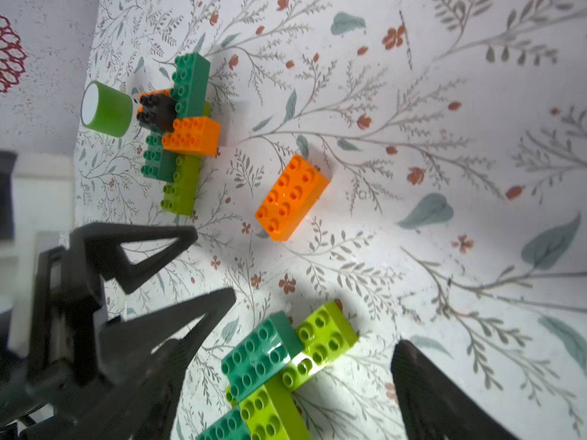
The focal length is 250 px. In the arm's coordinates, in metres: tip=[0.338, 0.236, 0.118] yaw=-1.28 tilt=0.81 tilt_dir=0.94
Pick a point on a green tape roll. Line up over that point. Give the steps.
Green tape roll: at (107, 108)
Going straight down, the gripper lands at: (366, 309)
Gap right in the picture ~ -0.324 m
Gap up in the picture ~ 0.221 m
Picture right, in the arm's axes = (cos(yaw), sin(yaw)) = (cos(-1.28), sin(-1.28)) = (0.287, -0.958)
Picture up, in the arm's axes = (-sin(yaw), cos(yaw)) = (0.958, 0.287)
Move = gap right * picture right + gap up * picture up = -0.324 * (0.287, -0.958) + 0.221 * (0.958, 0.287) = (0.119, 0.374) m
Target = tip + move = (0.338, 0.236) + (0.119, 0.374) = (0.457, 0.610) m
Length of the move = sqrt(0.119**2 + 0.374**2) = 0.392 m
Lined up to begin with (within 0.02 m)? 0.392 >= 0.02, so no
